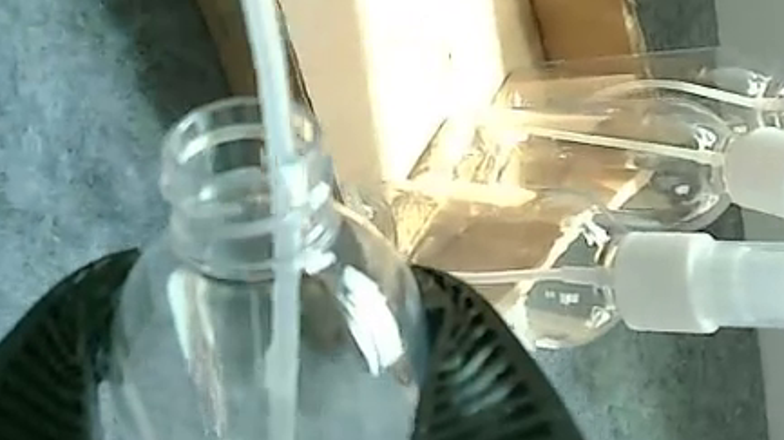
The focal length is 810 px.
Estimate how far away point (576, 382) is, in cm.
35.0
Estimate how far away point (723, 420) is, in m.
0.430
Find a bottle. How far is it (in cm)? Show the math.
Pixel: (192, 321)
Opposite edges: (114, 330), (424, 330)
Apparent span = 424 − 114 = 310 px
True span ≈ 4.2 cm
Depth = focal length × true span ÷ apparent span = 810 × 4.2 ÷ 310 = 11.0 cm
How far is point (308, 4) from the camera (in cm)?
26.1
